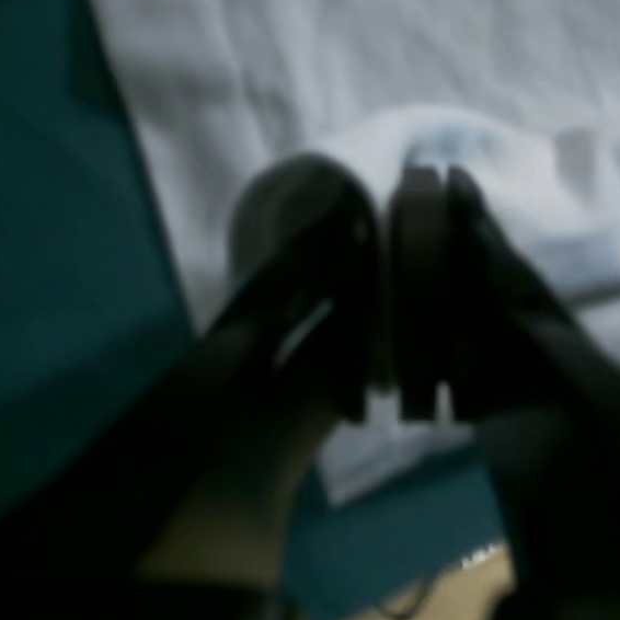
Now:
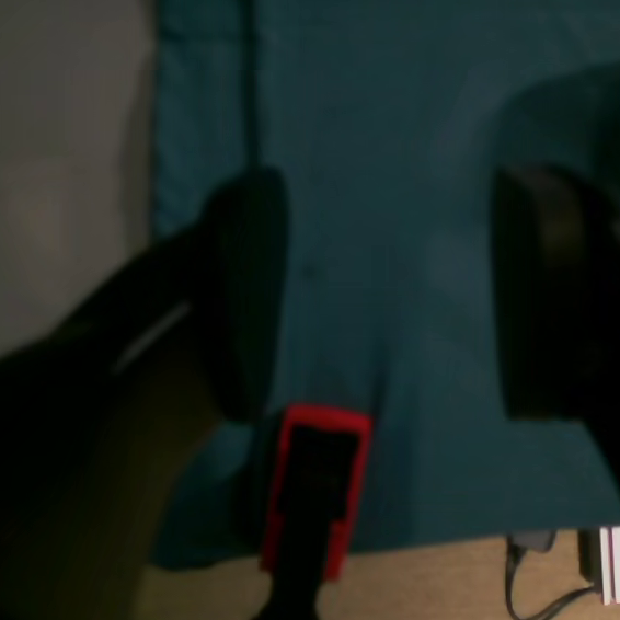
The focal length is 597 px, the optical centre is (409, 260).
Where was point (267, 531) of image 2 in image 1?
out of view
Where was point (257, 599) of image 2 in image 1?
out of view
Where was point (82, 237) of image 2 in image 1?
out of view
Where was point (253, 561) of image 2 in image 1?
out of view
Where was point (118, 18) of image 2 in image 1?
out of view
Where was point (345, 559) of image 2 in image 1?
out of view
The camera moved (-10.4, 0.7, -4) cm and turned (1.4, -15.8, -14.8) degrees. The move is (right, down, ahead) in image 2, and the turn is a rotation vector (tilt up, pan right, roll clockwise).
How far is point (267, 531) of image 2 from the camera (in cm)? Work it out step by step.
Same point in image 1: out of view, so can't triangulate
Depth ~ 19.2 cm
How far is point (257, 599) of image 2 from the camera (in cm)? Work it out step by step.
Same point in image 1: out of view, so can't triangulate
Depth ~ 19.8 cm
